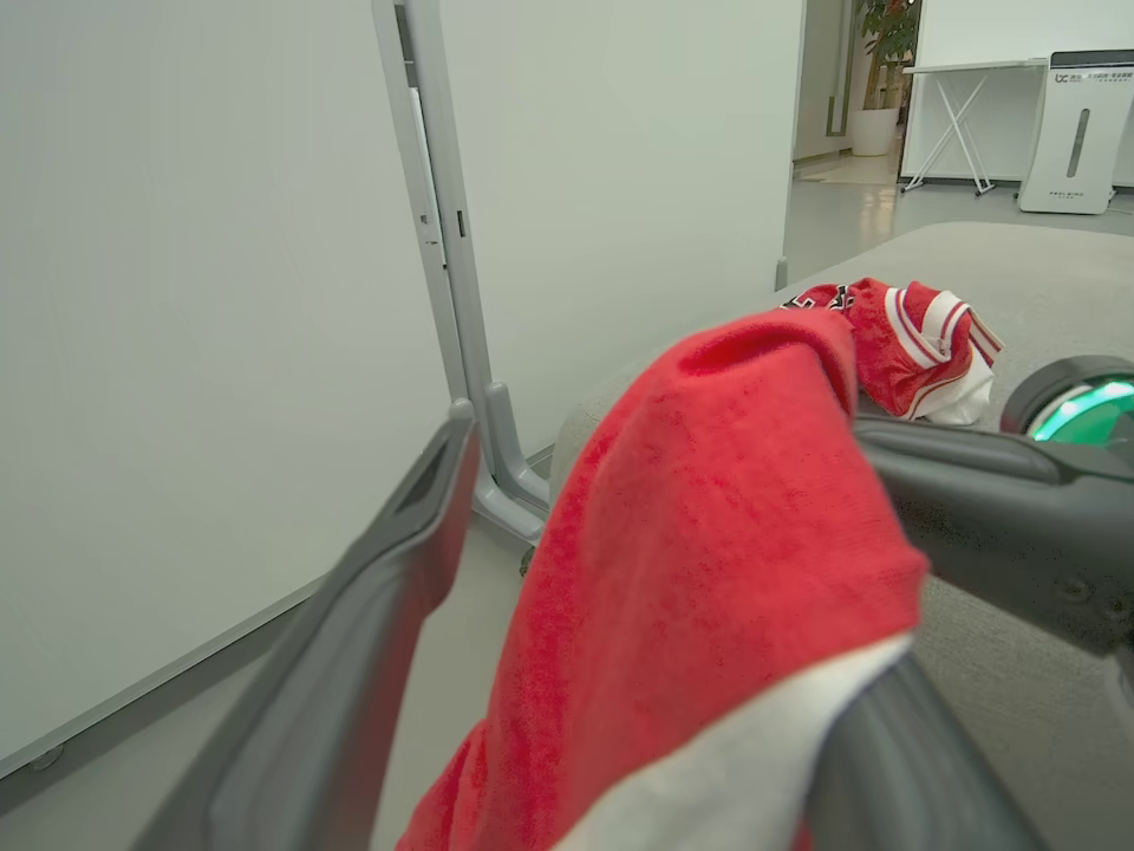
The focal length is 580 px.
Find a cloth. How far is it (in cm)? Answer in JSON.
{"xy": [923, 340], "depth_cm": 42.5}
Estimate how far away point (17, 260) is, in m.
0.480
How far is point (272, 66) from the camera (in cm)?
58.3
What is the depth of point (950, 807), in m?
0.049
